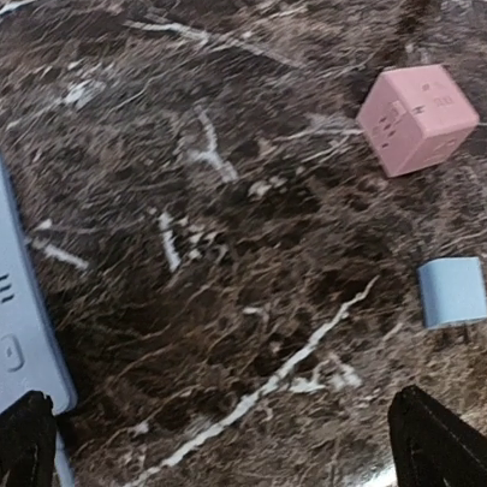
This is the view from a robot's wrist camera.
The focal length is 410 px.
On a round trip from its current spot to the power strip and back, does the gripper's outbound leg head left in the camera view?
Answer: Yes.
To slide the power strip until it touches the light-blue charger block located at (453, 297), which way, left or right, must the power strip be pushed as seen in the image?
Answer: Right.
